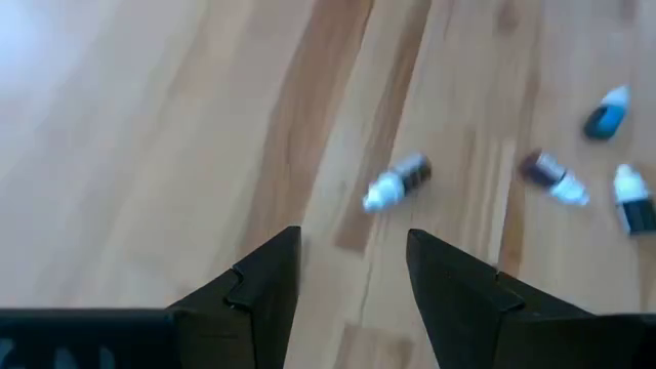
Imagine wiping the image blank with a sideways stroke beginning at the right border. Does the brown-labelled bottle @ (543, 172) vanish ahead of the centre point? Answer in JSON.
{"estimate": "yes"}
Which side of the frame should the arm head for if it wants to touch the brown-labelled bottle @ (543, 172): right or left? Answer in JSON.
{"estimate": "right"}
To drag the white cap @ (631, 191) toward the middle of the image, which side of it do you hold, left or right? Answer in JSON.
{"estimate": "left"}
